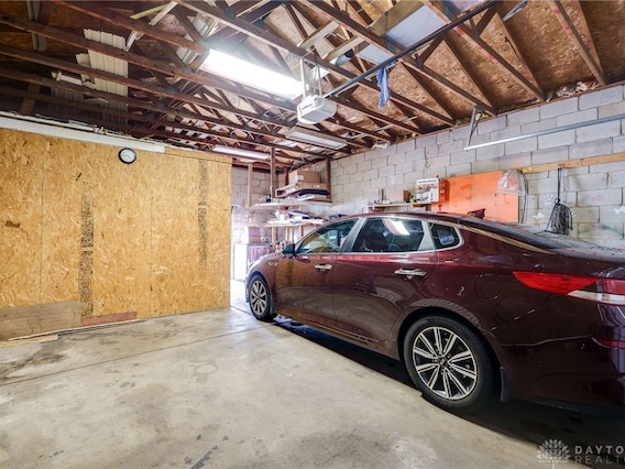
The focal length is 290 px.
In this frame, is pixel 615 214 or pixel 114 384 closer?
pixel 114 384

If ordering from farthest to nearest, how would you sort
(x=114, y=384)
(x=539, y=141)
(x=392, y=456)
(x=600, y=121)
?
(x=539, y=141) > (x=600, y=121) > (x=114, y=384) > (x=392, y=456)

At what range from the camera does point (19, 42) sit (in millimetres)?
2914

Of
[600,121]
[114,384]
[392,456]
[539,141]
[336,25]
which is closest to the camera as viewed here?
[392,456]

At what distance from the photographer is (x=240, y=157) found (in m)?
7.14

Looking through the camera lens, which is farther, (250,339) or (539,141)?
(539,141)

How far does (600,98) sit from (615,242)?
1.75 m

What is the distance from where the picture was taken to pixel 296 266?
3.17 m

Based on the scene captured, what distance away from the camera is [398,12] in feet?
8.27

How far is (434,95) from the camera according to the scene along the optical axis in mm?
4298

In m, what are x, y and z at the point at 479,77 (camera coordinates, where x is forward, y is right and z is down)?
(3.93, 2.20, -2.08)

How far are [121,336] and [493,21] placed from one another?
511 centimetres

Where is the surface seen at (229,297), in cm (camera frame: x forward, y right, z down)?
(449, -129, 97)

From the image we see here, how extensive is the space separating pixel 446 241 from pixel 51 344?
3.88 m

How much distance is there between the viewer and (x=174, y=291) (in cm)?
402

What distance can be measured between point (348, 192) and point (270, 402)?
17.6 ft

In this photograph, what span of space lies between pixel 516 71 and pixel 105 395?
501 centimetres

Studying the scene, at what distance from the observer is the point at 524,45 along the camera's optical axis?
3.35 metres

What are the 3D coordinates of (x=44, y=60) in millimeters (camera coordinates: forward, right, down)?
(3005, -2805, -1824)

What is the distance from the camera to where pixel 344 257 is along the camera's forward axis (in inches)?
104

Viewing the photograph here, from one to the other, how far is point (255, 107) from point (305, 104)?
1830mm

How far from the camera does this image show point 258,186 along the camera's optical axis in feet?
27.4

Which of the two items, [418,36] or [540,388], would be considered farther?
[418,36]
